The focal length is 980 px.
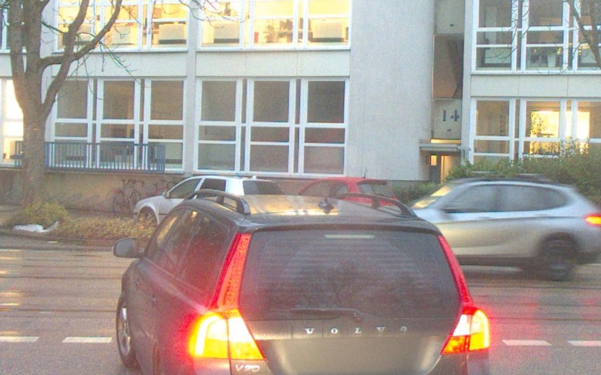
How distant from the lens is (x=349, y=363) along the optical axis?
4974 mm

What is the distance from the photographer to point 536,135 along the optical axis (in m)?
39.3

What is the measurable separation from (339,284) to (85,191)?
2682 centimetres

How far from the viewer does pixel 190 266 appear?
16.0 ft

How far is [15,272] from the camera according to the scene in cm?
1448

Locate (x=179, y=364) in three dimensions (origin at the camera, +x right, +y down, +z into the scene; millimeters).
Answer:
(-585, 820, 4833)

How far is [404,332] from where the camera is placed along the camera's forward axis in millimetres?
5063

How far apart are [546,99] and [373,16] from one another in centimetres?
774

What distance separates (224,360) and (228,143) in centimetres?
2626

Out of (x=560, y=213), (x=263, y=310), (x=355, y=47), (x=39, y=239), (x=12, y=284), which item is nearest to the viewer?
(x=263, y=310)

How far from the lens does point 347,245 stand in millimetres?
5070

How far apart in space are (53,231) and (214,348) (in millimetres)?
16471

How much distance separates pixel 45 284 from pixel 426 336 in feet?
29.6

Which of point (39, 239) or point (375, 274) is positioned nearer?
point (375, 274)

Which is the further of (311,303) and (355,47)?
(355,47)

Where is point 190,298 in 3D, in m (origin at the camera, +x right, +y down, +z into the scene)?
(-0.54, 0.52, 4.90)

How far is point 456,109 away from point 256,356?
3182 cm

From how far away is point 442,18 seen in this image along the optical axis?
36134 millimetres

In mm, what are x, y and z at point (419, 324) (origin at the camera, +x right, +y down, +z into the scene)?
(616, 679, 5073)

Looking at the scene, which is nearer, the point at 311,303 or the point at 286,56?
the point at 311,303

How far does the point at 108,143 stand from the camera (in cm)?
3606

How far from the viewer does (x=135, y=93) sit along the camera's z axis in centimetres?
3803

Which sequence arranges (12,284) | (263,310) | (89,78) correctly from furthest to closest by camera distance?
(89,78) → (12,284) → (263,310)
